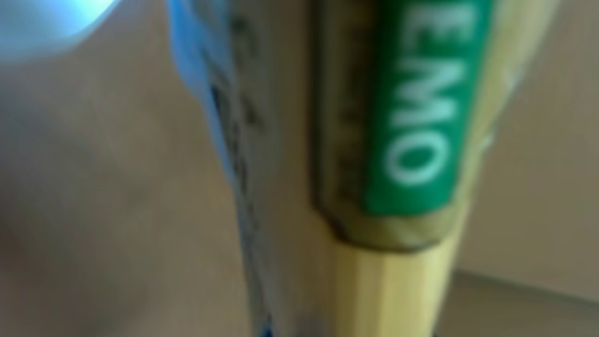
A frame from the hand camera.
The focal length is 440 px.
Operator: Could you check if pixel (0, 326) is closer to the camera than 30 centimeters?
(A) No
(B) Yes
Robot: (B) Yes
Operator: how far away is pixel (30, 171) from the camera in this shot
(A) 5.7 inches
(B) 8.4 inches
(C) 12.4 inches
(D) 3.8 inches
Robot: (B) 8.4 inches
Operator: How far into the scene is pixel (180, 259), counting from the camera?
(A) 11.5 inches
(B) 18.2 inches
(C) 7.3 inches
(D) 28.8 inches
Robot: (A) 11.5 inches
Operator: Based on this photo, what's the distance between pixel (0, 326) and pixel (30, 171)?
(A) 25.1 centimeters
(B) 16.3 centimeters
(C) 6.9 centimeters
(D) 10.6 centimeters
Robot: (C) 6.9 centimeters
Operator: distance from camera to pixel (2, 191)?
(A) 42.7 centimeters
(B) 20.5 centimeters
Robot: (B) 20.5 centimeters
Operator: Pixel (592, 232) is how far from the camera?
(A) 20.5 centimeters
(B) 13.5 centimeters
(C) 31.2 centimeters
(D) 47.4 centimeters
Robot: (D) 47.4 centimeters
